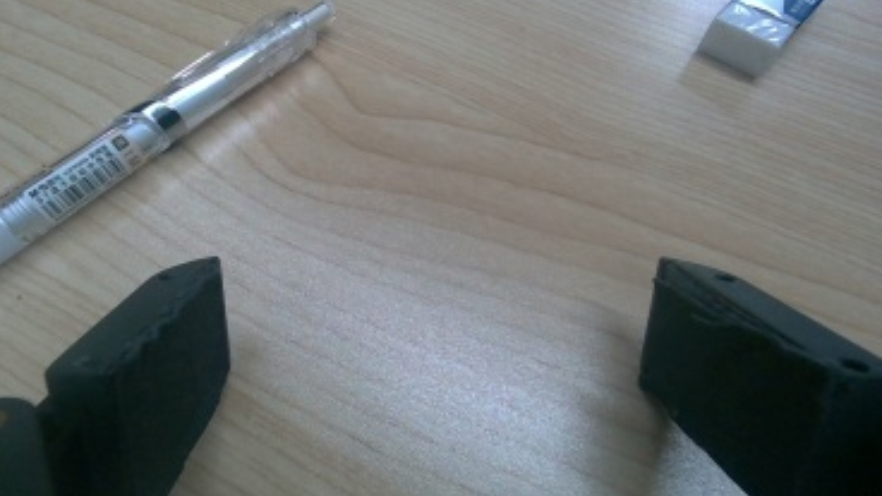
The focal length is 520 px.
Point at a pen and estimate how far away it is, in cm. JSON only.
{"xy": [1, 226], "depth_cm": 10.8}
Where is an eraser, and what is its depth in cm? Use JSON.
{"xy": [751, 29], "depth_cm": 13.2}
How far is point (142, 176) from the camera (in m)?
0.124
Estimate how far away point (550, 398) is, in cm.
9.9
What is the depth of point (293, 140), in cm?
12.9
